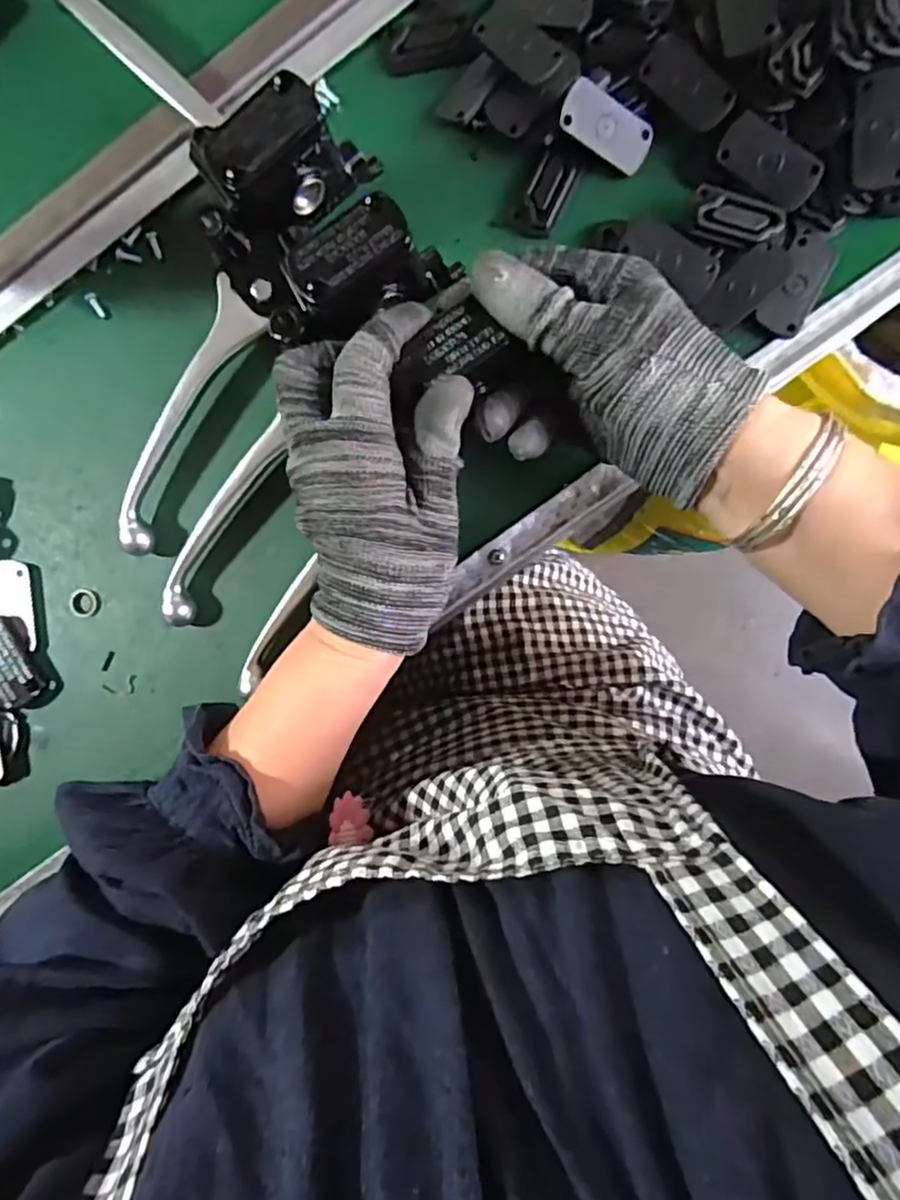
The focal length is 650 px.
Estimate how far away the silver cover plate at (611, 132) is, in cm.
31.8
